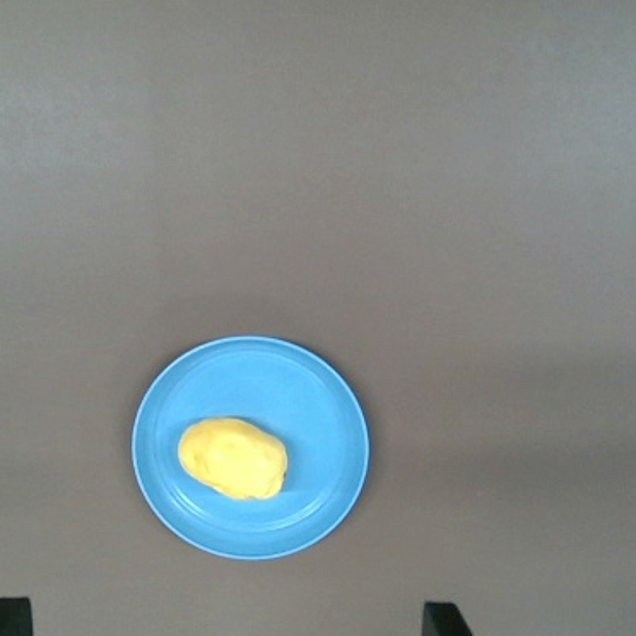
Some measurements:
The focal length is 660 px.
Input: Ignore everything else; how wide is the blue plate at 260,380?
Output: Around 19.8 cm across.
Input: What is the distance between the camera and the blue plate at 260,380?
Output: Roughly 55.3 cm.
